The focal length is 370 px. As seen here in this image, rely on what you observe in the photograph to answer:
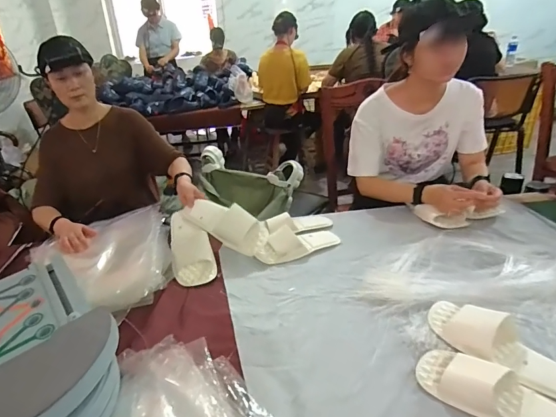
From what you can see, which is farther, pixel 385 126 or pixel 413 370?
pixel 385 126

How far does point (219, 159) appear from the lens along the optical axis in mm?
1598

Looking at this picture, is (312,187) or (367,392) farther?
(312,187)

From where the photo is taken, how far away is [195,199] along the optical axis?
40.55 inches

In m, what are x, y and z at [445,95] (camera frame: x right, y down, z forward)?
(0.485, -0.336, 1.186)

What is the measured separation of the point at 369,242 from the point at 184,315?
0.50m

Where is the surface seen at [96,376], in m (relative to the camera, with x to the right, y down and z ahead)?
(-0.286, 0.264, 0.544)

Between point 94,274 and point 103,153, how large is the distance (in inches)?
20.59

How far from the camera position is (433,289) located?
81.6cm

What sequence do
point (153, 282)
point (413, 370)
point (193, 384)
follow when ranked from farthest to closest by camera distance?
point (153, 282), point (413, 370), point (193, 384)

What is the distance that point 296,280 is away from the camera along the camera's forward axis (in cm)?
88.5

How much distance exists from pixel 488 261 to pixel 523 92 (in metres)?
1.67

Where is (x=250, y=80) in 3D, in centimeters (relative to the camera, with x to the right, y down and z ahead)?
(-21.8, -95.4, 273.8)

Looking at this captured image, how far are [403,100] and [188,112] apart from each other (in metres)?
1.84

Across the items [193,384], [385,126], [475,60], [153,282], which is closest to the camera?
[193,384]

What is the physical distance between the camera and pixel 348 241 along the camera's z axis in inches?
39.54

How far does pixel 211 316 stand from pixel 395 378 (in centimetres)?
36.2

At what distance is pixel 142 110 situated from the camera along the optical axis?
2575mm

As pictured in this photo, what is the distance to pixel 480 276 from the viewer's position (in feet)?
2.74

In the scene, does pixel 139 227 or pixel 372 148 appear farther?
pixel 372 148

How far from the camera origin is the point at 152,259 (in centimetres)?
84.1

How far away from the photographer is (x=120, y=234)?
0.99m

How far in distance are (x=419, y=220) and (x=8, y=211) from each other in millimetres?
1859
